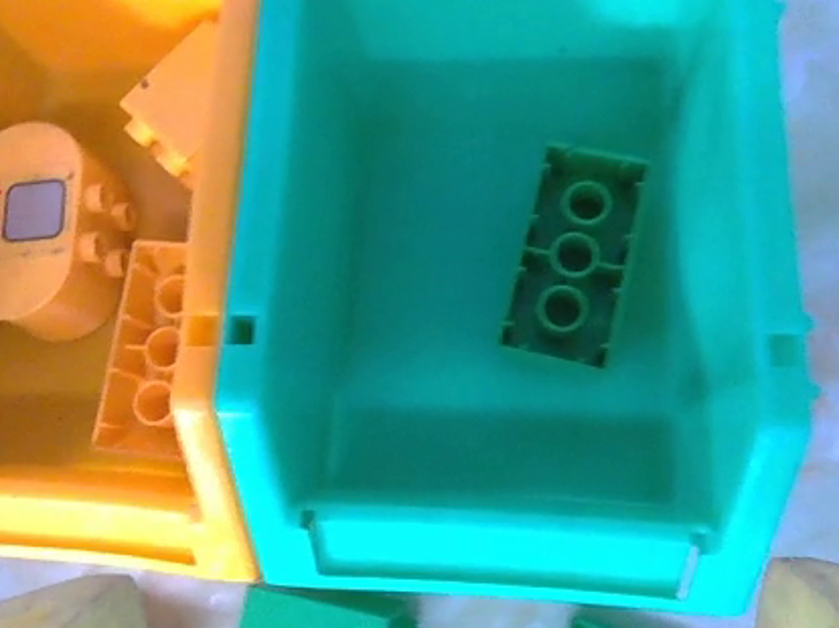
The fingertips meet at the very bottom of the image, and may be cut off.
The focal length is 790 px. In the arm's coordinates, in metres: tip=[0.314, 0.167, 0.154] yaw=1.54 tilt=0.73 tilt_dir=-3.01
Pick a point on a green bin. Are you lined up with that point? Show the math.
Green bin: pixel (491, 550)
Going straight down, the gripper lands at: (510, 566)
Error right in the image ≈ -0.004 m
Error up in the image ≈ 0.004 m
Image right, in the arm's axes = (cos(yaw), sin(yaw)) = (cos(1.54), sin(1.54)) = (0.031, 1.000)
Image up, in the arm's axes = (-sin(yaw), cos(yaw)) = (-1.000, 0.031)
Move = error right × image right + error up × image up = -0.004 × (0.031, 1.000) + 0.004 × (-1.000, 0.031) = (-0.004, -0.004) m
Goal = tip + move = (0.314, 0.167) + (-0.004, -0.004) = (0.310, 0.163) m
Distance to move = √((-0.004)² + (-0.004)²) = 0.006 m
Lined up (within 0.02 m)? 0.006 < 0.02, so yes
